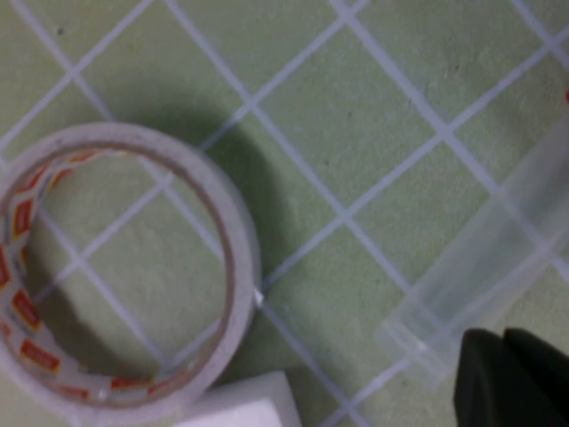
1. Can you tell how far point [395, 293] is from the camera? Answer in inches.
7.3 in
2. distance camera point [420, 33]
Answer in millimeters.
182 mm
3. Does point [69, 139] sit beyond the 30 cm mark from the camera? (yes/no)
no
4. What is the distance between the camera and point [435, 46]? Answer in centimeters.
18.2 cm
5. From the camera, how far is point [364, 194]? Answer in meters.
0.186 m
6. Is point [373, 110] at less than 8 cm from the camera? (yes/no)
no
